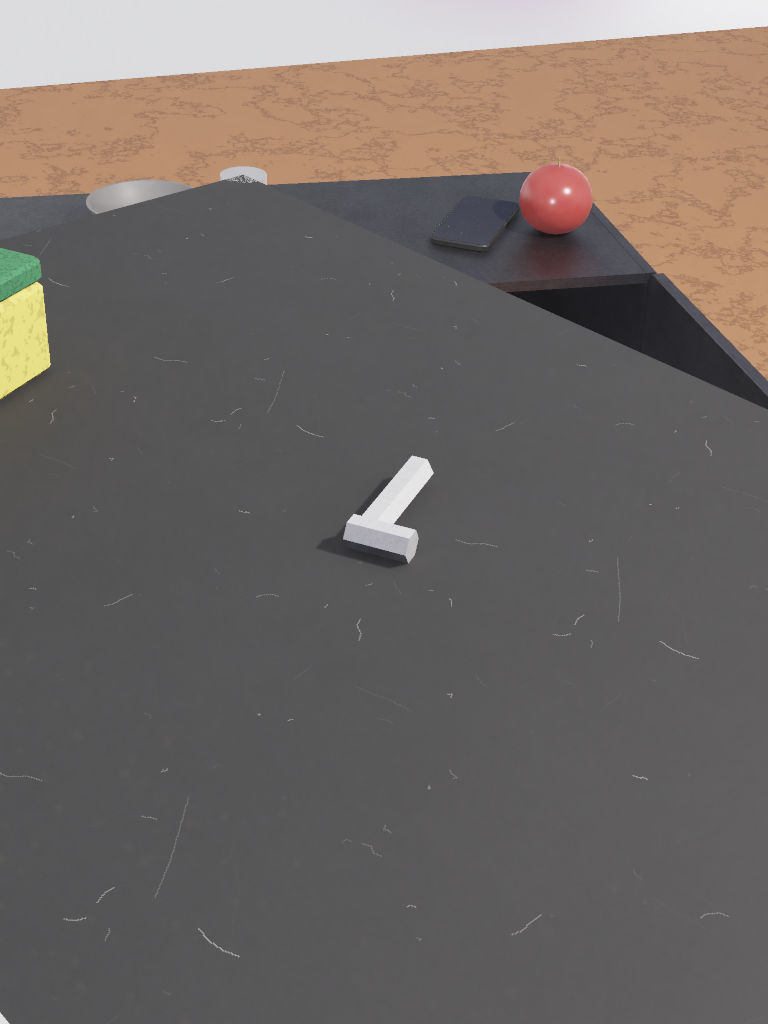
the spot at pixel <297, 952> or the hex key at <385, 512> nearer to camera
Answer: the spot at pixel <297, 952>
Figure out whether the spot at pixel <232, 902> or the spot at pixel <200, 491> is nearer the camera.
Answer: the spot at pixel <232, 902>
Depth of the spot at pixel <475, 864> from the viewer? No need to be exact. Don't use digits.
Answer: twenty-five centimetres
Quick one: depth of the spot at pixel <75, 204>? No need to be exact. Don't use digits.
Answer: one hundred seventy-three centimetres
